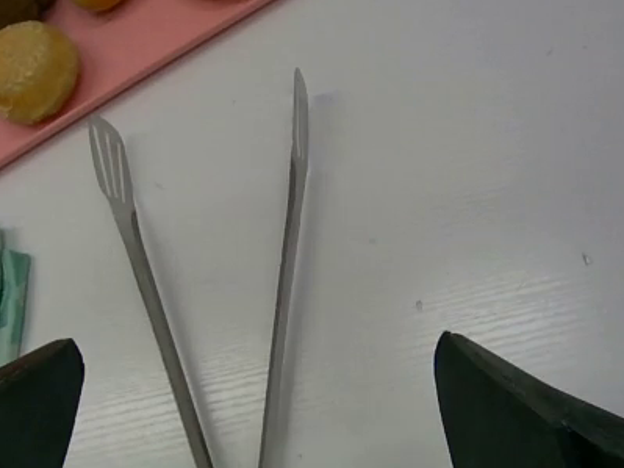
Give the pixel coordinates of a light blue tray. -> not visible
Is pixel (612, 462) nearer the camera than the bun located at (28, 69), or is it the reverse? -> pixel (612, 462)
